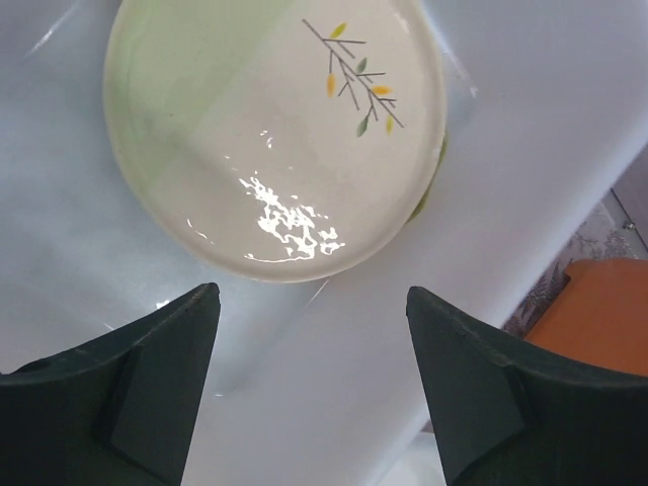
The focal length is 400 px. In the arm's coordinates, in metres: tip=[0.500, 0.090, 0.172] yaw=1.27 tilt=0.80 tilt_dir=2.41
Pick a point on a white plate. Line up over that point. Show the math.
White plate: at (277, 131)
Spot straight below the gripper: (247, 249)
Offset right in the picture ≈ 0.020 m
Offset up in the picture ≈ 0.071 m
Picture right, in the arm's axes = (cos(yaw), sin(yaw)) = (cos(1.27), sin(1.27)) = (0.296, 0.955)
Picture up, in the arm's axes = (-sin(yaw), cos(yaw)) = (-0.955, 0.296)
Move = offset right × picture right + offset up × picture up = 0.020 × (0.296, 0.955) + 0.071 × (-0.955, 0.296) = (-0.062, 0.040) m
New position = tip + move = (0.500, 0.090) + (-0.062, 0.040) = (0.438, 0.130) m
Distance to move = √((-0.062)² + 0.040²) = 0.074 m
Lined up to begin with (within 0.02 m)? 0.074 ≥ 0.02, so no
